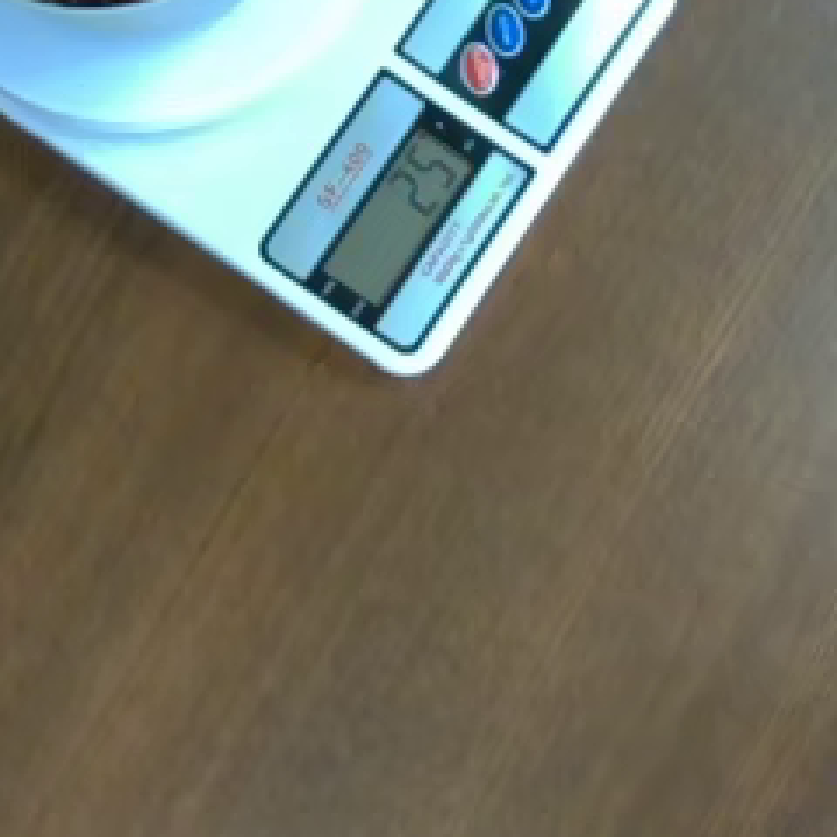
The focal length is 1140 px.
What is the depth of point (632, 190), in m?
0.351
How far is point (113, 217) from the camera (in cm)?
35.8
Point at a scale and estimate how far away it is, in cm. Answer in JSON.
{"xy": [343, 130], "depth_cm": 33.6}
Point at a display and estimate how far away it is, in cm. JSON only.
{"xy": [427, 172], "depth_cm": 33.6}
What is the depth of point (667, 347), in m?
0.343
